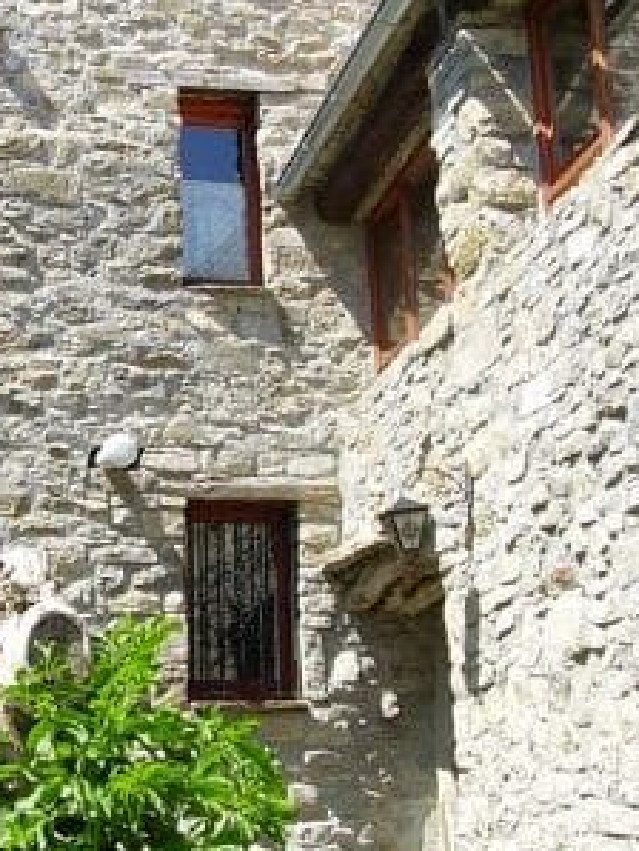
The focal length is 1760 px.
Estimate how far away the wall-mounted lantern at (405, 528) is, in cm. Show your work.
Endpoints: (404, 496), (404, 554)
Physical span ≈ 26.4 cm
Span in the image = 554 − 496 = 58 px
Distance = focal length × physical span ÷ span in the image = 1760 × 26.4 ÷ 58 = 801.1 cm
